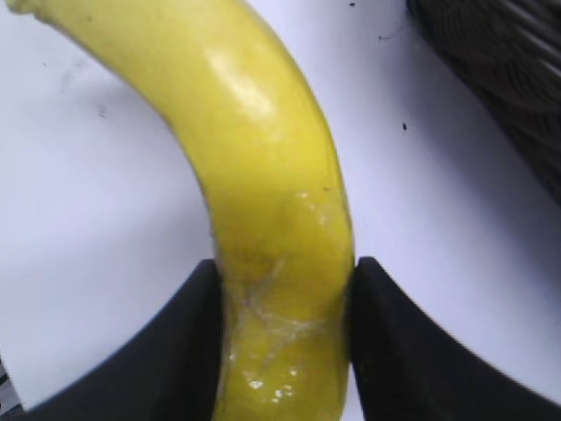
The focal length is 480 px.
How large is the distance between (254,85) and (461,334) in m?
0.173

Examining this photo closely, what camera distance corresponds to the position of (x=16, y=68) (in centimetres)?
18.8

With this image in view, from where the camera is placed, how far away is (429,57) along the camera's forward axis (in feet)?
0.648

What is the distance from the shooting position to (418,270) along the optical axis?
212 millimetres

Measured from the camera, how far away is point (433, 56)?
0.197 m

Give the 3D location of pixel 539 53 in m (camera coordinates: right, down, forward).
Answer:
(0.076, -0.046, 0.139)

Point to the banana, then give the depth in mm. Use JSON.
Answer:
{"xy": [263, 179], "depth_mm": 94}

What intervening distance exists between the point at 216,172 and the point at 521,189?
0.165 metres

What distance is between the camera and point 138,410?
0.212 ft

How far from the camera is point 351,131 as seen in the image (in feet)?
0.657

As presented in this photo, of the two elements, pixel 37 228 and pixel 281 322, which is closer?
pixel 281 322

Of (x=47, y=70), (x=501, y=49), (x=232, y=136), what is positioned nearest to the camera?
(x=232, y=136)

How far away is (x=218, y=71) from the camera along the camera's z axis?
0.089 m

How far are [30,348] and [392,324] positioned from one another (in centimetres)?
17.4

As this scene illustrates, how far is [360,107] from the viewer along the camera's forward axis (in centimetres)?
19.9

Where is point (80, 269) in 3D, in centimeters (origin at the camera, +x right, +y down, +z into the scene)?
(-8.2, 2.4, 20.1)

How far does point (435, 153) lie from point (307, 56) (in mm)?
69

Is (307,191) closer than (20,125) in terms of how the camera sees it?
Yes
